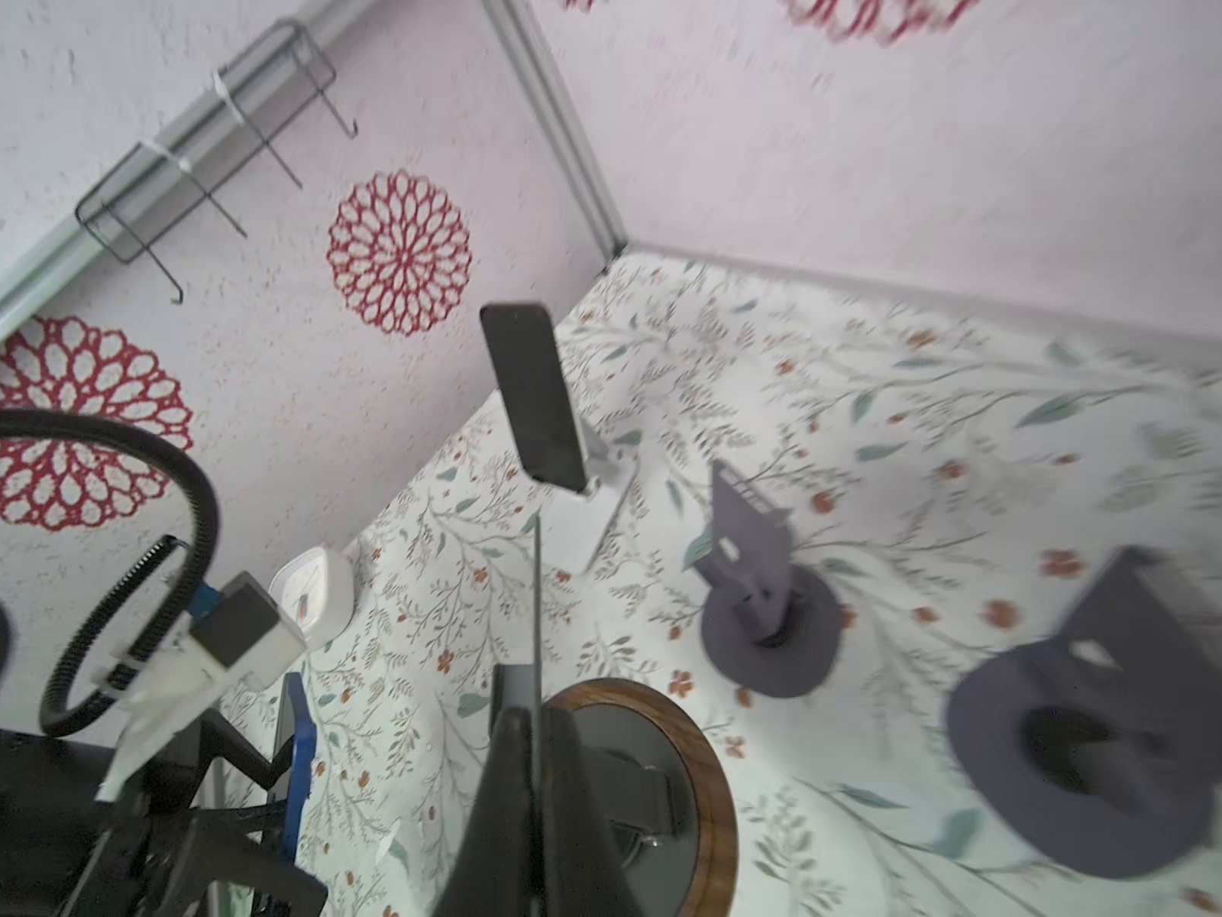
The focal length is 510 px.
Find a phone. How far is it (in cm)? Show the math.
Pixel: (514, 322)
Edge pixels: (512, 304), (555, 485)
Apparent size = sqrt((555 - 512)^2 + (485 - 304)^2) = 186 px
True size ≈ 14.4 cm
Depth = focal length * true size / apparent size = 510 * 14.4 / 186 = 39.5 cm
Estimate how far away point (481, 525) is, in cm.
52.4
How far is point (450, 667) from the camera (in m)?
0.44
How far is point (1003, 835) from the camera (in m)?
0.23
